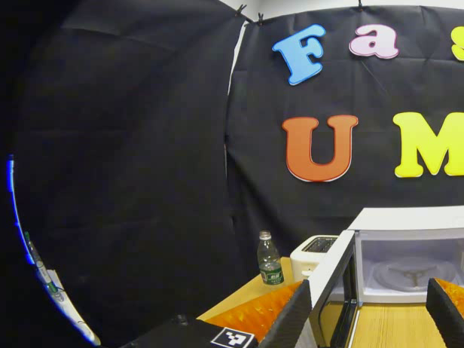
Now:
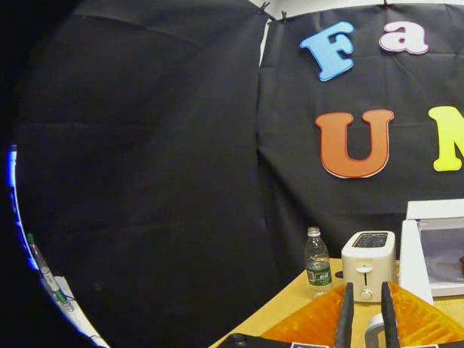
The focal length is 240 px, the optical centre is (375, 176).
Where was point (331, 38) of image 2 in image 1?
[303, 42]
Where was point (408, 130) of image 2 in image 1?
[372, 136]
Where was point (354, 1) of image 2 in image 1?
[331, 3]
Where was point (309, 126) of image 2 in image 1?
[277, 129]
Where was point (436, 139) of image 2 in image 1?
[399, 145]
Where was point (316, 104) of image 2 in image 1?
[284, 108]
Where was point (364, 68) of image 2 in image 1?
[332, 73]
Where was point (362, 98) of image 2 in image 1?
[329, 103]
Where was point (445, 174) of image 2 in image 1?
[406, 180]
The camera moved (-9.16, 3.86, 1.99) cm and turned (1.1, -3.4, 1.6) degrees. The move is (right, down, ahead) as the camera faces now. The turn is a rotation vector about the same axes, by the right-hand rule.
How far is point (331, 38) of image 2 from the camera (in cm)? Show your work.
Match in image 1: (303, 42)
Lens distortion: too large to triangulate
Depth by eye ≈ 90.9 cm
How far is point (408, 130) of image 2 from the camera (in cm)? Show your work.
Match in image 1: (372, 136)
Lens distortion: too large to triangulate
Depth by eye ≈ 87.8 cm
